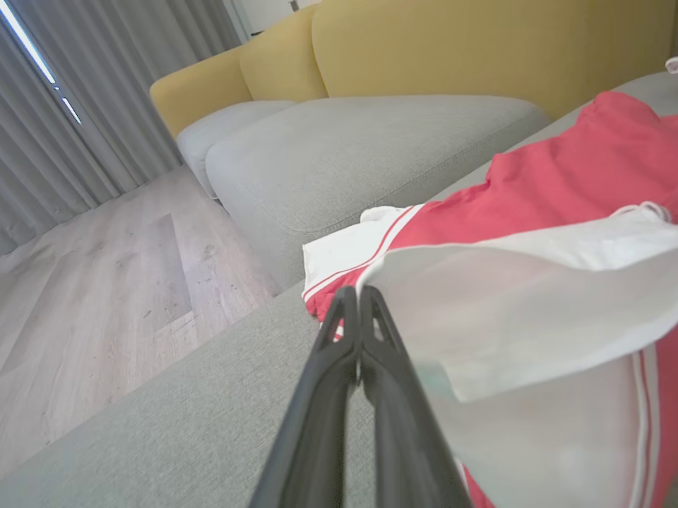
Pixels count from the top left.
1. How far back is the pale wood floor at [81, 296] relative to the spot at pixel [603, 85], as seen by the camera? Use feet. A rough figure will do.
3 ft
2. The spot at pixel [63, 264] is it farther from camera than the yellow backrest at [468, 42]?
yes
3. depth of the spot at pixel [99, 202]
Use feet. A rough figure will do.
10 ft
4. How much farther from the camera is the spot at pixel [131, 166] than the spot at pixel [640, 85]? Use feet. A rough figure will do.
9 ft
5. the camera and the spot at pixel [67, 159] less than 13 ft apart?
yes
